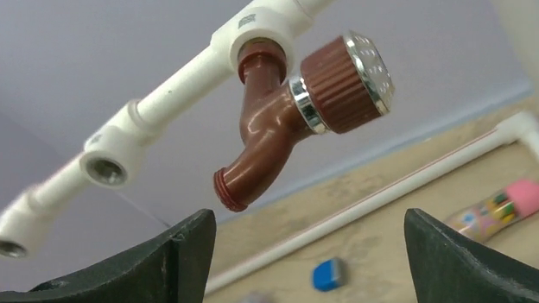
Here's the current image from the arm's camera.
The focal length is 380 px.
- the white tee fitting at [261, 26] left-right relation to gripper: left
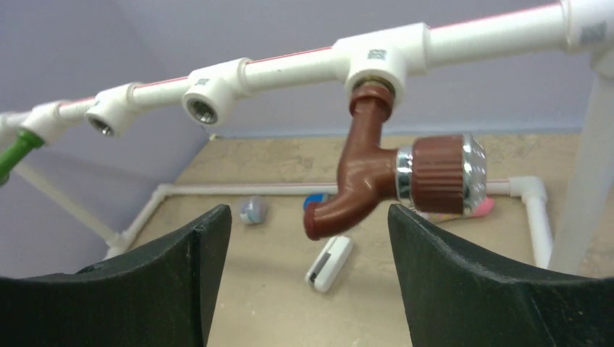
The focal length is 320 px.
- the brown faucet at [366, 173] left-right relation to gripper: right
